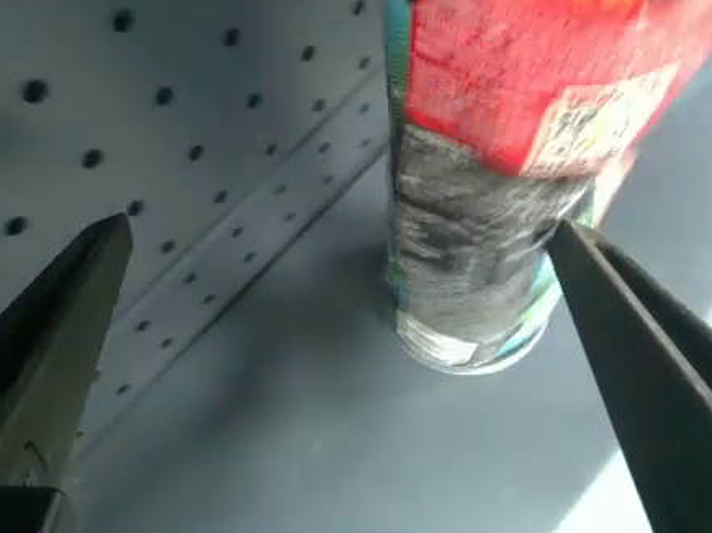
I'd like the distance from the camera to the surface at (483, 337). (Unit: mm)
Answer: Approximately 169 mm.
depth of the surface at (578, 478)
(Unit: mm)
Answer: Approximately 207 mm.
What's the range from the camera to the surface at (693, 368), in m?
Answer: Approximately 0.087 m.
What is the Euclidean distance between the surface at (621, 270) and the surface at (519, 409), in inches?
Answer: Approximately 4.8 in.
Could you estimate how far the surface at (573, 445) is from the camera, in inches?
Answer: Approximately 8.3 in.
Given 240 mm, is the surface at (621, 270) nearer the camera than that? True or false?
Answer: True.
